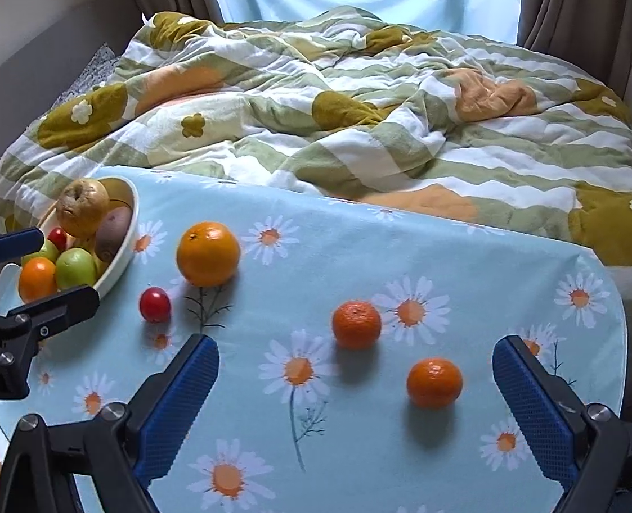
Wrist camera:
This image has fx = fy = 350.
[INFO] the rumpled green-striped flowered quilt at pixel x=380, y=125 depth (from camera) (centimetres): 57.5
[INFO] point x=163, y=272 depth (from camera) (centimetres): 32.7
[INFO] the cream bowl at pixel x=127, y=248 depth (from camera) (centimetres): 31.5
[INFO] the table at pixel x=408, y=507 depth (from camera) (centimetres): 18.2
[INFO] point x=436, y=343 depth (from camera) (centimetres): 24.4
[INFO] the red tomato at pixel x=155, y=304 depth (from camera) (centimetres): 28.1
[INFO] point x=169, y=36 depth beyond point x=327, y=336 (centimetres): 62.6
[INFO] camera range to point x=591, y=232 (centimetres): 38.1
